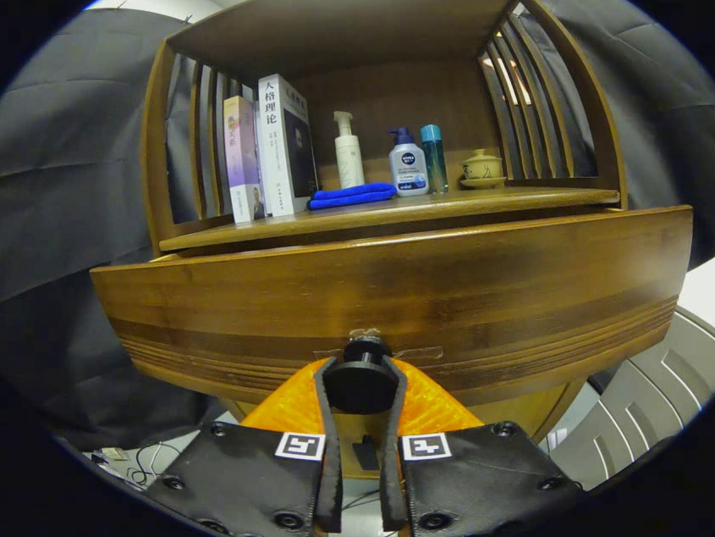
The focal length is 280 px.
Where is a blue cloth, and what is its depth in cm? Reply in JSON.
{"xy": [372, 191], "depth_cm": 41.3}
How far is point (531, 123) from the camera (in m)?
0.35
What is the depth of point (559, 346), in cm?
14.2
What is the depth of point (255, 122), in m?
0.39
